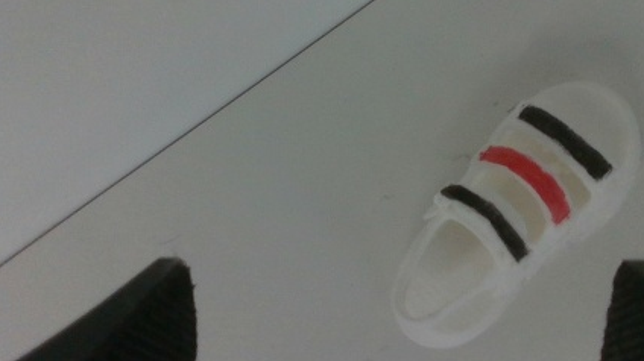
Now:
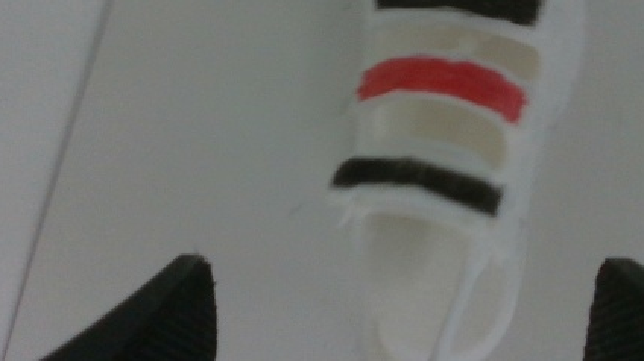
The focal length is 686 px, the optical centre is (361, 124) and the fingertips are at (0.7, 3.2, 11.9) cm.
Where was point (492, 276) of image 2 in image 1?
[485, 301]
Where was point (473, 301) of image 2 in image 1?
[467, 306]
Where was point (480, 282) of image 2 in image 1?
[477, 298]
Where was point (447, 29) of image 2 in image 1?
[549, 153]
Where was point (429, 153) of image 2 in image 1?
[502, 208]
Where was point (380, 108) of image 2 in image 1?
[486, 169]
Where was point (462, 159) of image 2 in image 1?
[517, 222]
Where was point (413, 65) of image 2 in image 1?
[521, 159]
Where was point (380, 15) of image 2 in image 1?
[516, 122]
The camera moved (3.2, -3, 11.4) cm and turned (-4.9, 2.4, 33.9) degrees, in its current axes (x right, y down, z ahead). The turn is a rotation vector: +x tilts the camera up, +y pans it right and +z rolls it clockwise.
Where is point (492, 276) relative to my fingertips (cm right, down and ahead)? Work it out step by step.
Match in image 1: (485, 301)
Lens distortion: small
Corrected for the turn = (485, 301) rotated by (4.9, -2.4, -33.9) degrees = (515, 153)
Shift in y = 153 - 276 = -123 px
Pixels from centre = 153 - 124 = 29 px
Depth = (focal length * move down - pixels from centre * move ahead) / shift = (686 * (-3) - 29 * 11.4) / (-123) = (-2058 - 330.6) / (-123) = -2388.6 / (-123) = 19.4 cm
Right of the camera = (x - centre x) * depth / focal length = (492 - 361) * 19.4 / 686 = 3.7 cm
Down from the camera = (y - centre y) * depth / focal length = (276 - 124) * 19.4 / 686 = 4.3 cm
Offset = (right, down, depth) - fingertips = (3.7, 4.3, 19.4) - (0.7, 3.2, 11.9) = (3.0, 1.1, 7.5) cm
Would the fingertips close on that exact spot? no
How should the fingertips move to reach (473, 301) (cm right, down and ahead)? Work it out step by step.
Match in image 1: (467, 306)
Lens distortion: small
Corrected for the turn = (467, 306) rotated by (4.9, -2.4, -33.9) degrees = (503, 167)
Shift in y = 167 - 301 = -134 px
Pixels from centre = 167 - 124 = 43 px
Depth = (focal length * move down - pixels from centre * move ahead) / shift = (686 * (-3) - 43 * 11.4) / (-134) = (-2058 - 490.2) / (-134) = -2548.2 / (-134) = 19.0 cm
Right of the camera = (x - centre x) * depth / focal length = (473 - 361) * 19.0 / 686 = 3.1 cm
Down from the camera = (y - centre y) * depth / focal length = (301 - 124) * 19.0 / 686 = 4.9 cm
Offset = (right, down, depth) - fingertips = (3.1, 4.9, 19.0) - (0.7, 3.2, 11.9) = (2.4, 1.7, 7.1) cm
Would the fingertips close on that exact spot? no
